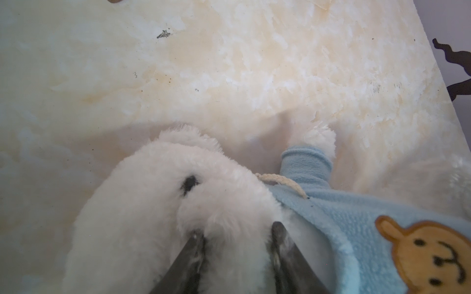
Cropping away the half of the image without the part of the light blue fleece shirt at pixel x=357, y=216, which half would be kept, right or left? right
To tow the teddy bear at pixel x=152, y=190 closer to the centre of the photo, which side of it should the rope be tied to, right or left? right
